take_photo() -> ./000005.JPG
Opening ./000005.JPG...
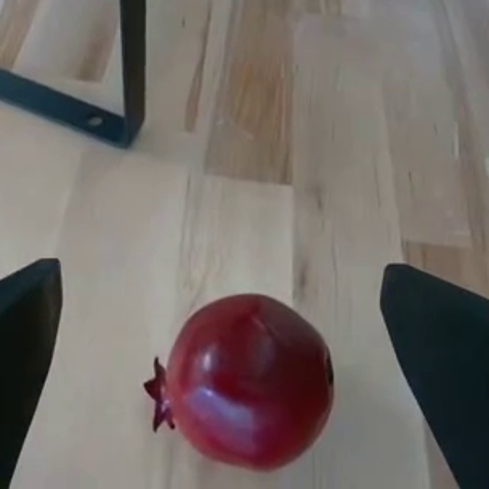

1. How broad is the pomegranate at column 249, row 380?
46mm.
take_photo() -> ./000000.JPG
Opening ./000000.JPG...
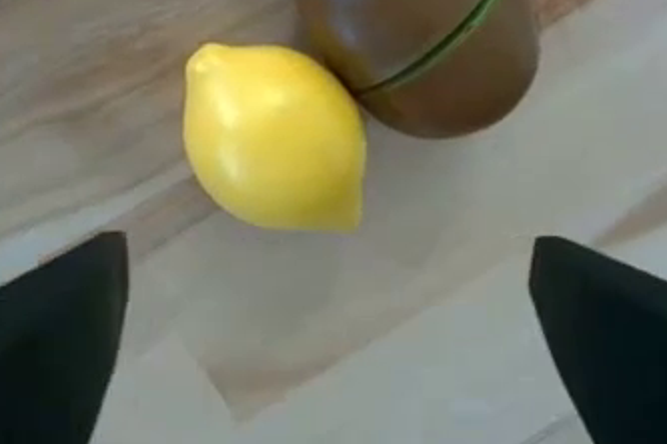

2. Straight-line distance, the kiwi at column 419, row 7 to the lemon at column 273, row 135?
44mm.
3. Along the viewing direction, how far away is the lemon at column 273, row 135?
146mm.
